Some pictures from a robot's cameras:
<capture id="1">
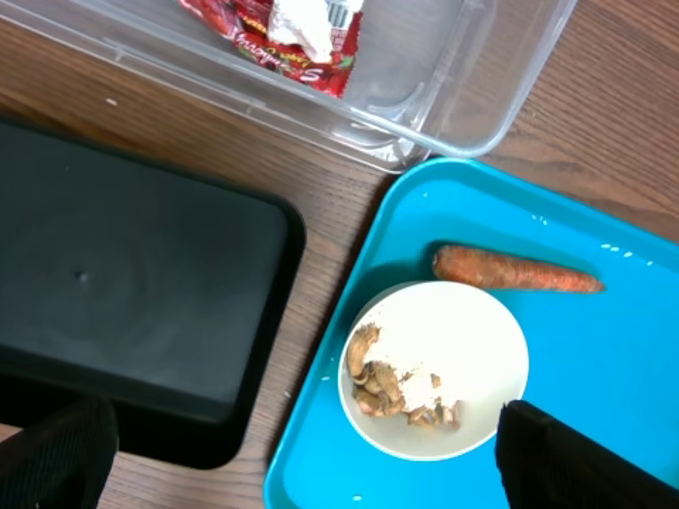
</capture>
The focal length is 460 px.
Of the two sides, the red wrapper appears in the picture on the left.
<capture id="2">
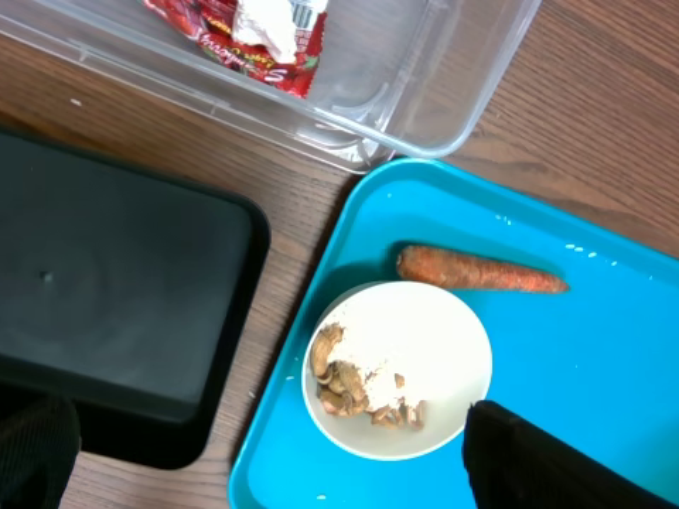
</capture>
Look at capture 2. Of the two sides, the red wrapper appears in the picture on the left.
